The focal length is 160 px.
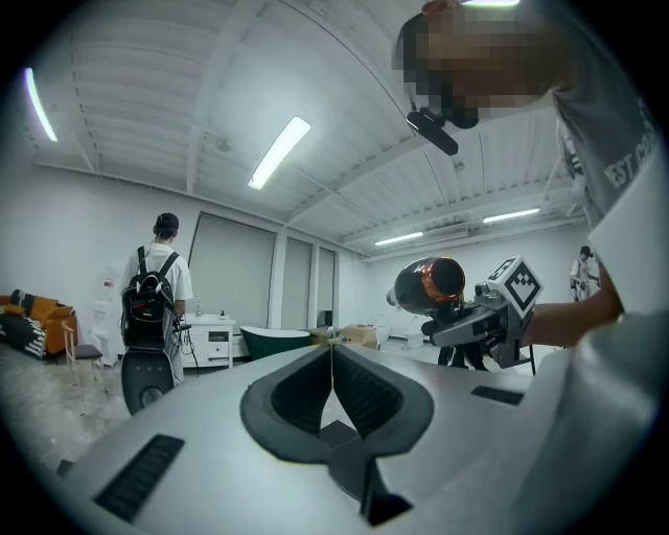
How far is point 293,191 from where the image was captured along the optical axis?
2.42 metres

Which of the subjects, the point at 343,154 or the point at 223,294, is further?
the point at 223,294

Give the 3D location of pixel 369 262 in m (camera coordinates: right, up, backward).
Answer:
(1.202, 0.148, -5.232)

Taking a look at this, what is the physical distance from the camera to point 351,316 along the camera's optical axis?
174.91 inches

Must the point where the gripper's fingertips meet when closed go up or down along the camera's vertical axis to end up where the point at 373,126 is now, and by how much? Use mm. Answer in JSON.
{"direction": "up", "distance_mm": 1526}

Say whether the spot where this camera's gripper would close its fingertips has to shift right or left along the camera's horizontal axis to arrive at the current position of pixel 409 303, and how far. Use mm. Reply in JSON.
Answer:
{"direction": "right", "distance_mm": 111}

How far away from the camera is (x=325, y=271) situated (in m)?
4.14

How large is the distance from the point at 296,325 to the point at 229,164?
125.42 inches

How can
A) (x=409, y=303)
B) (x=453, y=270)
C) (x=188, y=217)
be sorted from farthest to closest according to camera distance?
1. (x=188, y=217)
2. (x=409, y=303)
3. (x=453, y=270)

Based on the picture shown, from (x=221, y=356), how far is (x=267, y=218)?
2.62 m

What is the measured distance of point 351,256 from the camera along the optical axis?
477.5cm

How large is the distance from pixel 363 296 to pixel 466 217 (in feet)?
11.66

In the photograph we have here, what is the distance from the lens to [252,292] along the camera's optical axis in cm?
276.6

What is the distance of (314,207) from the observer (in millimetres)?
2554

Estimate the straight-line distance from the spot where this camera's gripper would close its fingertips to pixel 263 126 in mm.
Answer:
2058

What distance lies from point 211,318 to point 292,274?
1821mm

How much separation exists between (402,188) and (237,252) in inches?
120.95

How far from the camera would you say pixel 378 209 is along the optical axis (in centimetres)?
290.4

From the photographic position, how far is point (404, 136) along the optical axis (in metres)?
1.38

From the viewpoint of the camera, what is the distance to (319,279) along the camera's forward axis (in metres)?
3.97

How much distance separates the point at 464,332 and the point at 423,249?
4.35m

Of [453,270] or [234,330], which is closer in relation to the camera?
[453,270]

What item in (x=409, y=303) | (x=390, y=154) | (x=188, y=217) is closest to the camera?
(x=409, y=303)

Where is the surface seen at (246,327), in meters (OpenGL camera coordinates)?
(-1.422, -0.984, -2.291)

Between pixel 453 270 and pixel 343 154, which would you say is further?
pixel 343 154

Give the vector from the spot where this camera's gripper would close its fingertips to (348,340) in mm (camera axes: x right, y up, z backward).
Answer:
(263, -1282, -2619)

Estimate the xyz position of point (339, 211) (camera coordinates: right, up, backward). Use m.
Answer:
(0.107, 1.097, -3.010)
